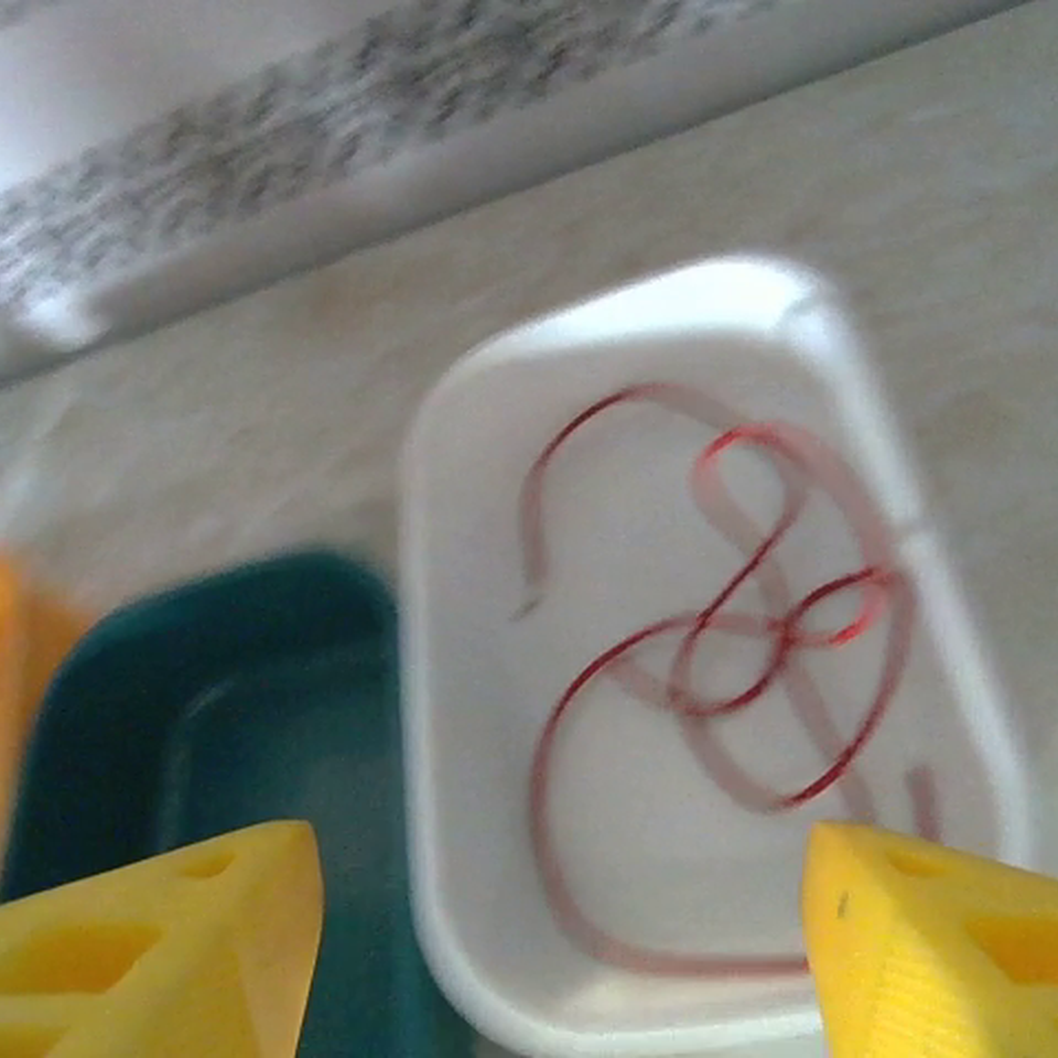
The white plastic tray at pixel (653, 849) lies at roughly 28.8 cm from the camera.
